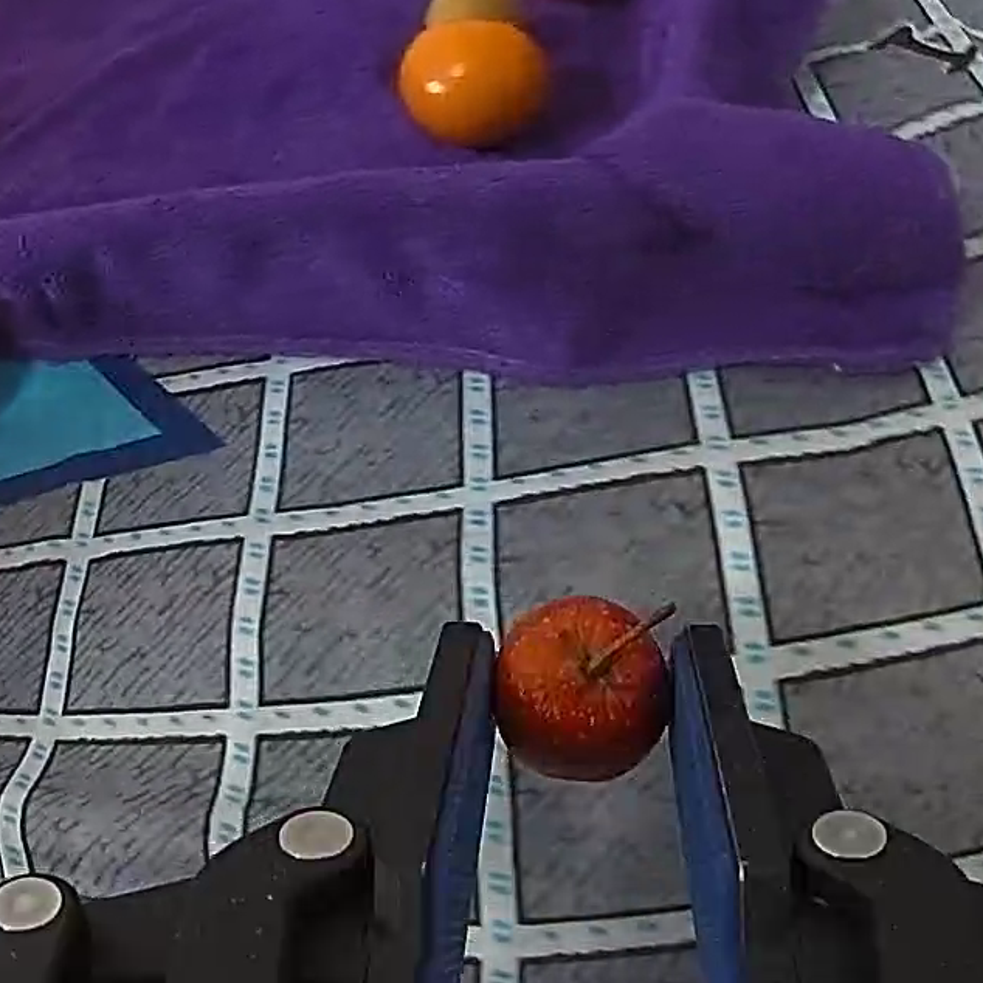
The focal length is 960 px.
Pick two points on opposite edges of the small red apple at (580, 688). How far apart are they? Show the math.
Physical span ~ 2.3 cm
Endpoints: (572, 780), (589, 596)
Apparent span = sqrt((589 - 572)**2 + (780 - 596)**2) = 185 px
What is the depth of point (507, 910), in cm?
12.4
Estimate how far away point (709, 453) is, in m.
0.165
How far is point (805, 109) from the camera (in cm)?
22.0
